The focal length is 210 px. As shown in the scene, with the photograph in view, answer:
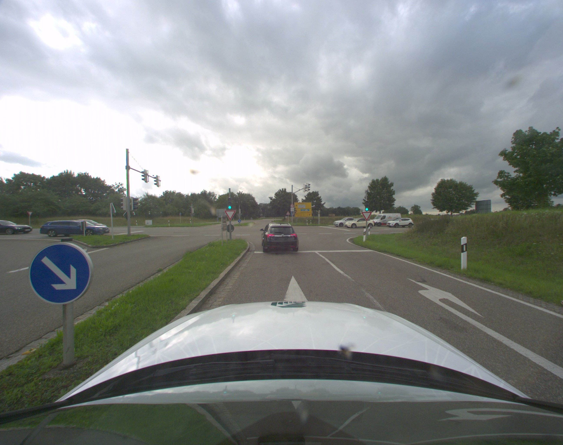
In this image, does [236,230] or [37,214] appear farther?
[37,214]

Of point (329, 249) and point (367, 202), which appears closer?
point (329, 249)

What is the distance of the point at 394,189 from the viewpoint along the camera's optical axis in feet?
164

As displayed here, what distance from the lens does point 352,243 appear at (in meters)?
15.0

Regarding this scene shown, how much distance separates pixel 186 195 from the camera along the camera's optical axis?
78123 millimetres

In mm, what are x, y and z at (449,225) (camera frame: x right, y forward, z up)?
(9766, 12548, -238)

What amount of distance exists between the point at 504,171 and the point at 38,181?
81825 mm

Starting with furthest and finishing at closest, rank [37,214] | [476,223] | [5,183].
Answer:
[5,183] → [37,214] → [476,223]

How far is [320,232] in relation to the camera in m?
24.7

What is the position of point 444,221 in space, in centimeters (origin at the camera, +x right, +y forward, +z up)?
(996, 1321, 0)

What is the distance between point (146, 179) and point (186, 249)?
1463cm

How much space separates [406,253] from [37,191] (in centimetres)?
6437

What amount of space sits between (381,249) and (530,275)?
5.29 metres

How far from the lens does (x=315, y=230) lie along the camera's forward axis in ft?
91.0

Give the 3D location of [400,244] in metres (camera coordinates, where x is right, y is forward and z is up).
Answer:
(7.38, 13.53, -1.50)

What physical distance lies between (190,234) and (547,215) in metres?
24.1

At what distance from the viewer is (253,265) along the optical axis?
749 centimetres

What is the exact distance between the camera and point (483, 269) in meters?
5.56

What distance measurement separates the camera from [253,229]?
28.5 meters

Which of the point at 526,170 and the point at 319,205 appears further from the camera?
the point at 319,205

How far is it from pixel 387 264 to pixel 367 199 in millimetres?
48095

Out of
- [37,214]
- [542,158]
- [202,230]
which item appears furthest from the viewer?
[37,214]

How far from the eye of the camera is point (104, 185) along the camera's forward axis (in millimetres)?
60719
